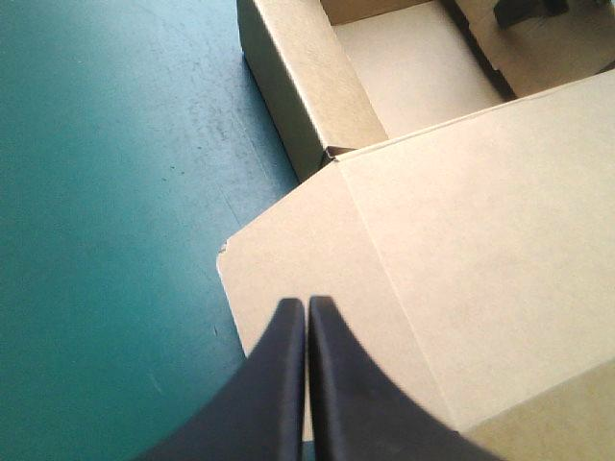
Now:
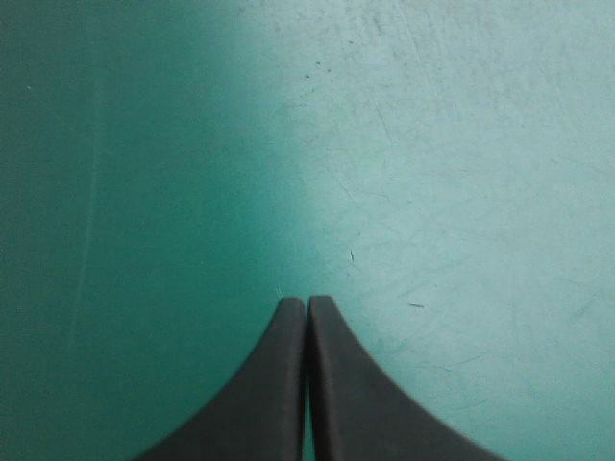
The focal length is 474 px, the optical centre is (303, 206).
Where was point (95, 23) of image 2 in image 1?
out of view
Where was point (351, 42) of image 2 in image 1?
[199, 147]
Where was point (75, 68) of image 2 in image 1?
out of view
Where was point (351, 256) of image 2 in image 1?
[215, 332]
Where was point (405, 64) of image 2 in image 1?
[246, 162]
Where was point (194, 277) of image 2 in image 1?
[67, 376]
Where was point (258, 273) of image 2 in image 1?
[130, 362]
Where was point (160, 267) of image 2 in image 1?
[33, 372]
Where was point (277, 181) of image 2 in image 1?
[142, 275]
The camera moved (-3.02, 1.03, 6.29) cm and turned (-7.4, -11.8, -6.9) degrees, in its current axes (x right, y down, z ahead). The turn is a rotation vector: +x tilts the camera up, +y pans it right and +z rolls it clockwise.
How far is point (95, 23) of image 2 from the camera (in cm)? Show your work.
Match in image 1: out of view, so can't triangulate
Depth by eye: about 36.9 cm
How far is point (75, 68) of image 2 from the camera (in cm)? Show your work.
Match in image 1: out of view, so can't triangulate
Depth by eye: about 36.0 cm
